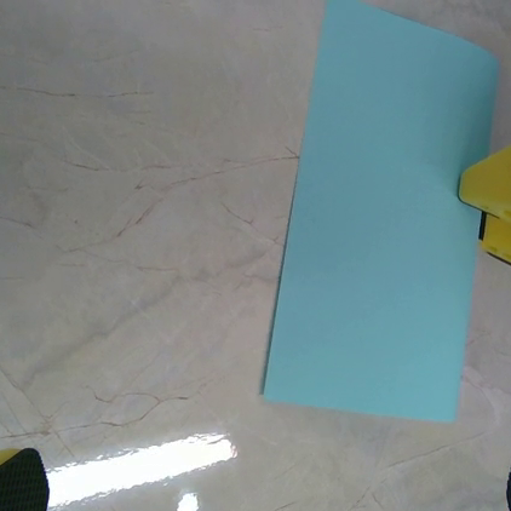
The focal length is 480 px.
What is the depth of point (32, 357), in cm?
15.2
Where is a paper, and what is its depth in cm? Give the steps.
Position in the image: (368, 338)
Edges: (357, 411), (417, 23)
Apparent size = sqrt((417 - 357)**2 + (411 - 23)**2) = 393 px
Actual size ~ 21.2 cm
Depth = focal length * actual size / apparent size = 480 * 21.2 / 393 = 25.9 cm
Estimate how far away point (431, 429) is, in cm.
28.8
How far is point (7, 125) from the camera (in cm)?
14.4
